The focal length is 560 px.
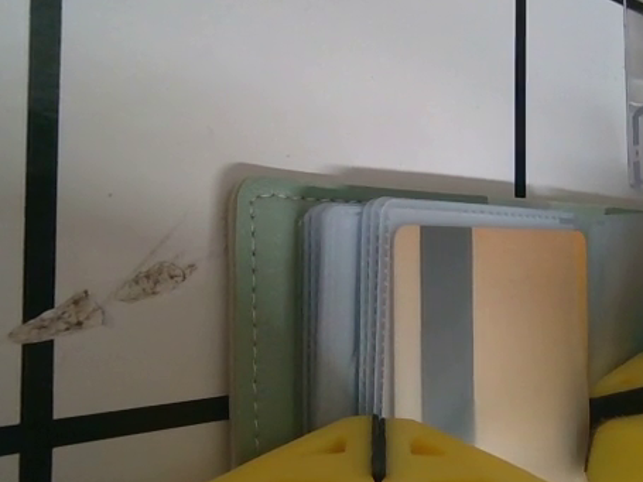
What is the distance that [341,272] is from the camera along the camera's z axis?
96 mm

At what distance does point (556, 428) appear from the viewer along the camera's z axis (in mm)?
116

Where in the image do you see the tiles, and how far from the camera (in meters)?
[274,43], 0.099 meters

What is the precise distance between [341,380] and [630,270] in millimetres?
95

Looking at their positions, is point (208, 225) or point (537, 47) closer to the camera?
point (208, 225)

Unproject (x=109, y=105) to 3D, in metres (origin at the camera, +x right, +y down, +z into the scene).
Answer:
(-0.031, -0.020, 0.085)

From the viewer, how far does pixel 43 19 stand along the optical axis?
81 millimetres

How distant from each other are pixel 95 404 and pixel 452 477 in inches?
2.04

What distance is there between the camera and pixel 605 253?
0.455ft

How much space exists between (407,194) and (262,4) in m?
0.044

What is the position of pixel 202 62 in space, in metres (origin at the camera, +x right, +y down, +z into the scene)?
(-0.019, -0.029, 0.092)

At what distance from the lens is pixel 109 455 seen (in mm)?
84

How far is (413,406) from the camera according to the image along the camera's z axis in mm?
99

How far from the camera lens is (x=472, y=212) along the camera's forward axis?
110mm

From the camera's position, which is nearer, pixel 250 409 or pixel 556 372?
pixel 250 409

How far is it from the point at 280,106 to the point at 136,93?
24 mm

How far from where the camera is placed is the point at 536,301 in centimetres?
11.5

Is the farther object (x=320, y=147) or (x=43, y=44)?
(x=320, y=147)
